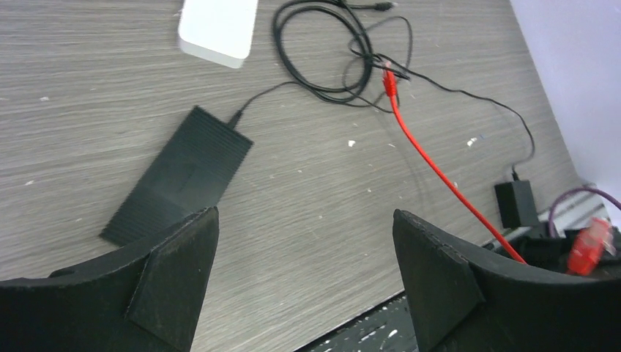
Depth to the surface at x=427, y=317, please.
(A) 48 cm (B) 23 cm (C) 5 cm (D) 11 cm
D
What is the depth value of the surface at x=34, y=228?
(A) 15 cm (B) 5 cm (C) 9 cm (D) 24 cm
D
How much distance separates the camera from the surface at x=89, y=172?
(A) 17 cm (B) 27 cm
B
Depth to the surface at x=94, y=98, please.
(A) 28 cm (B) 58 cm
A
How far away from the viewer does the surface at x=488, y=336 sit?
(A) 3 cm (B) 7 cm
B
